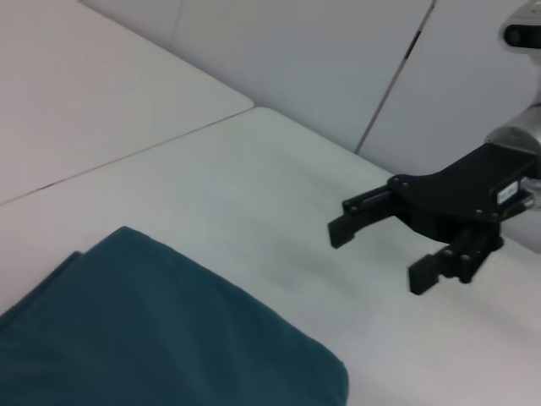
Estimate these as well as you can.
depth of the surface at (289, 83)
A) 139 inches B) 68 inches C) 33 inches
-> C
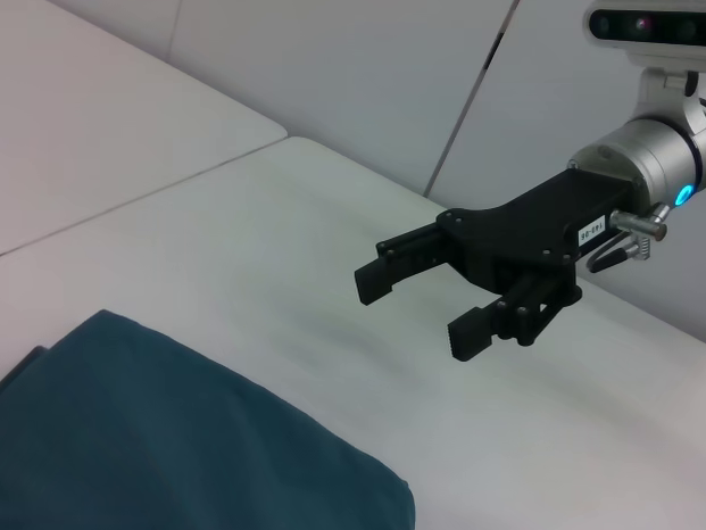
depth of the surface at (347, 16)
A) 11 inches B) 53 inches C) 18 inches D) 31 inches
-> D
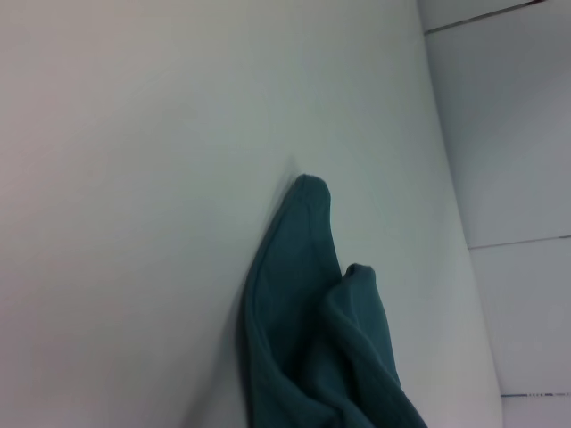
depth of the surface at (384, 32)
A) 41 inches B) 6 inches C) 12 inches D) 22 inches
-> D
